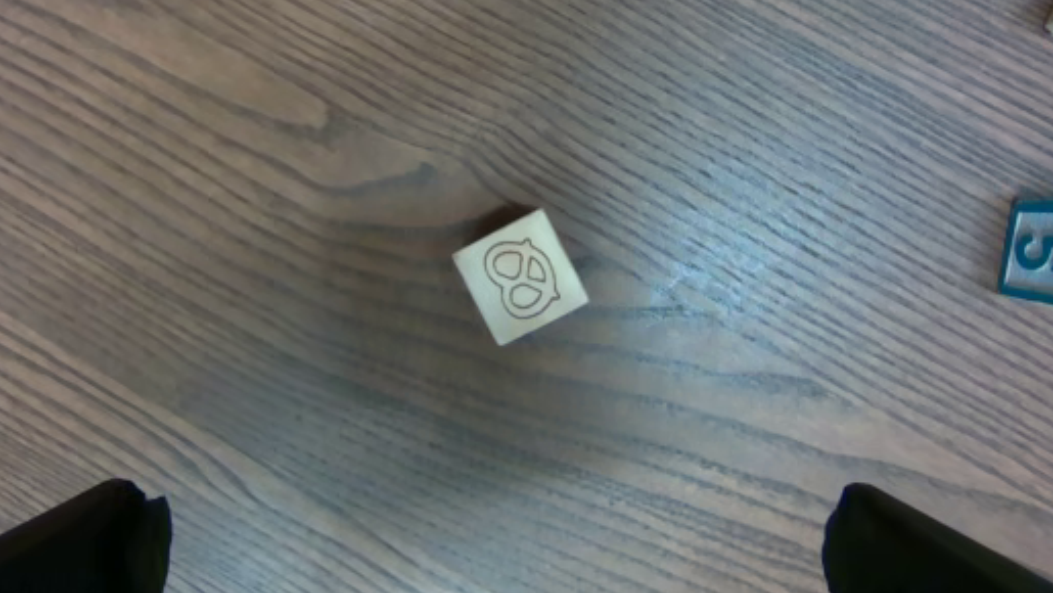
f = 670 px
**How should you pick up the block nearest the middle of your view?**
Align with two opposite sides, then grip gently

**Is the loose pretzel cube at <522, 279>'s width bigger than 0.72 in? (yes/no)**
yes

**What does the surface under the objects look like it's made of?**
Wood, or a wood-look laminate

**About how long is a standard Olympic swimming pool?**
An Olympic swimming pool is 50 metres long.

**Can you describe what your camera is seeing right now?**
A small pale cube with a pretzel outline on top sits on a wood-grain surface between two dark gripper fingertips, with part of a blue-edged block at the right edge.

